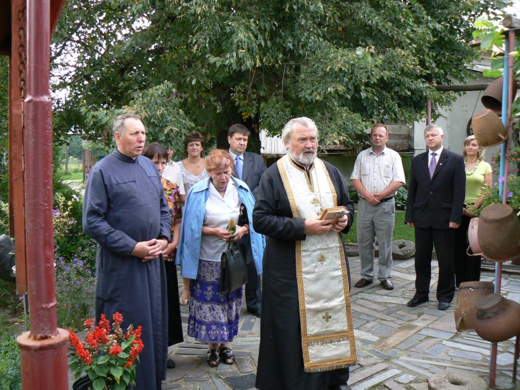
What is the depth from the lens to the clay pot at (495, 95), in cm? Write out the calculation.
Edge pixels: (514, 79), (490, 109)
True size parallel to the image plane ≈ 30.9 cm
Apparent size = √((514 - 490)² + (109 - 79)²) = 38 px
Focal length ≈ 510 px
Distance = focal length × true size / apparent size = 510 × 30.9 / 38 = 414.7 cm
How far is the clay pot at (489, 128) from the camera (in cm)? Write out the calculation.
Edge pixels: (478, 110), (496, 145)
True size parallel to the image plane ≈ 28.9 cm
Apparent size = √((496 - 478)² + (145 - 110)²) = 39 px
Distance = focal length × true size / apparent size = 510 × 28.9 / 39 = 377.9 cm
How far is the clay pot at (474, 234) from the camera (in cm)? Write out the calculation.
Edge pixels: (471, 218), (475, 255)
True size parallel to the image plane ≈ 36.6 cm
Apparent size = √((475 - 471)² + (255 - 218)²) = 37 px
Distance = focal length × true size / apparent size = 510 × 36.6 / 37 = 504.5 cm
